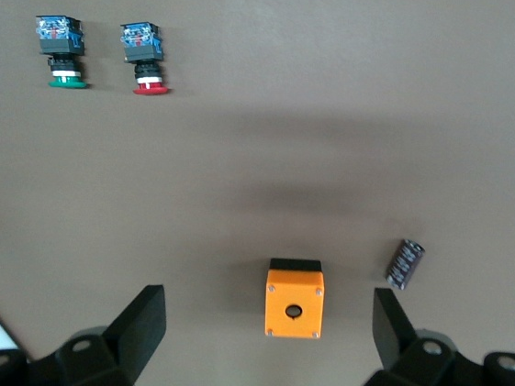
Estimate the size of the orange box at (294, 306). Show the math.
Physical span: about 9.7 cm
Endpoints: (293, 336), (296, 259)
Span in the image = sqrt((296 - 293)^2 + (336 - 259)^2) = 77 px
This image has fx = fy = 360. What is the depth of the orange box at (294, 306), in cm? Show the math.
Distance from the camera = focal length * physical span / span in the image = 360 * 9.7 / 77 = 45.4 cm
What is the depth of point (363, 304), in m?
0.518
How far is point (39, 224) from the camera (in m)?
0.484
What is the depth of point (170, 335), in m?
0.533
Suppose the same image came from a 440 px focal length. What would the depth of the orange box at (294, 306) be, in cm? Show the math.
Distance from the camera = focal length * physical span / span in the image = 440 * 9.7 / 77 = 55.4 cm
